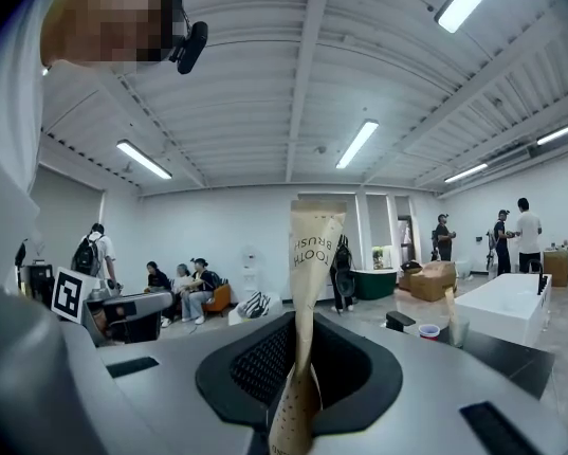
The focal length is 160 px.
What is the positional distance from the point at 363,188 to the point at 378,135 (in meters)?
1.812

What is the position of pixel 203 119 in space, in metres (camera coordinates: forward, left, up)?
(1.838, 1.095, 1.440)

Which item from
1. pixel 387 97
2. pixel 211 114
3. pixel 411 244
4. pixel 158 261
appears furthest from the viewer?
pixel 411 244

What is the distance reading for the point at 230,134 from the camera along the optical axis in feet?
7.283

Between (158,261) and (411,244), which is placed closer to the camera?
(158,261)

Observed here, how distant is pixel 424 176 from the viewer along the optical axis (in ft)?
10.252

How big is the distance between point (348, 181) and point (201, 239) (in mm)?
3638

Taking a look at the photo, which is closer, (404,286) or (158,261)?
(404,286)

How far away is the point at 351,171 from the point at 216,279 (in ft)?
12.259

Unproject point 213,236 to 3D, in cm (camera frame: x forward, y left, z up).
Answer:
(347.1, 158.5, -19.0)

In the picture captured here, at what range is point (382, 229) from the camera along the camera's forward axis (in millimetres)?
3731

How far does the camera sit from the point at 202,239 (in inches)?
135.85

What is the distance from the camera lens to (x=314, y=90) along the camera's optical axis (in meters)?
1.480

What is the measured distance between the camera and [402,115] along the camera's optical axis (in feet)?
5.309

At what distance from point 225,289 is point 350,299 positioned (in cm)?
245.4

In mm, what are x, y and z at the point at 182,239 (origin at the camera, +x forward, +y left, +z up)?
(3429, 2348, -258)

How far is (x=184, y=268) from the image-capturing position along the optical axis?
3.190 metres

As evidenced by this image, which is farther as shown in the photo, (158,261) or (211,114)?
(158,261)

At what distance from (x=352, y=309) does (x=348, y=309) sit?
129mm

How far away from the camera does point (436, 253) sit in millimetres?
2833

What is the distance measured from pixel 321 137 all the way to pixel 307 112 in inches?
21.97

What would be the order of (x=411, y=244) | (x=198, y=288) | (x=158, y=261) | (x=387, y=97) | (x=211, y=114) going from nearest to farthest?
(x=387, y=97) < (x=211, y=114) < (x=198, y=288) < (x=158, y=261) < (x=411, y=244)

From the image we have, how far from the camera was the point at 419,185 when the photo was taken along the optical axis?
3351mm
